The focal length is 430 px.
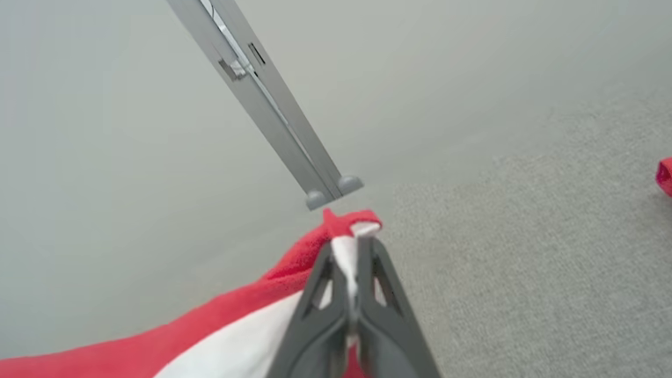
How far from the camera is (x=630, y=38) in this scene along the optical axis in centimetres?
63.6

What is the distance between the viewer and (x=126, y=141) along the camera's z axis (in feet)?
2.373

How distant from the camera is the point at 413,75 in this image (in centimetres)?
66.7

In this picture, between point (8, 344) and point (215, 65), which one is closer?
point (215, 65)

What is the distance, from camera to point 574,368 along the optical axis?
0.673ft

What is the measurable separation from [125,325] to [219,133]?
0.355 meters

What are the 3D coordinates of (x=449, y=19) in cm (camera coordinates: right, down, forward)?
(16.1, -23.9, 62.6)

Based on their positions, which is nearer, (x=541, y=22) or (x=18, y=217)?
(x=541, y=22)

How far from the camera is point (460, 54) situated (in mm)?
650

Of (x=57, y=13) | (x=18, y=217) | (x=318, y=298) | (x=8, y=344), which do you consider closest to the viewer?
(x=318, y=298)

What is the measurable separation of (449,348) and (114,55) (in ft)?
2.085

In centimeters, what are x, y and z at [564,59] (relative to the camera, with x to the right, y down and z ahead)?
(34.0, -19.3, 65.4)

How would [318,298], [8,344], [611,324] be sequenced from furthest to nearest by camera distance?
[8,344], [611,324], [318,298]

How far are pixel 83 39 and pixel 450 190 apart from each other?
1.909 feet

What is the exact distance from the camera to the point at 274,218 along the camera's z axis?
0.805 meters

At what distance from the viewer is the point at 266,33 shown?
0.636m

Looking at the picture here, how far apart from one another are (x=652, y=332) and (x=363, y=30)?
0.536 m

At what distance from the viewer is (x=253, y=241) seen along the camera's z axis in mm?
477

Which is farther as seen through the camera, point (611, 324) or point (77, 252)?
point (77, 252)

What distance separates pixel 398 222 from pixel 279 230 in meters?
0.154

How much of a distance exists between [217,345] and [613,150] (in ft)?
1.018

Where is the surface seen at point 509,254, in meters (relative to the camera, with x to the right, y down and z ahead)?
(0.112, 0.043, 0.278)

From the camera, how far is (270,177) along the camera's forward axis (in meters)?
0.760
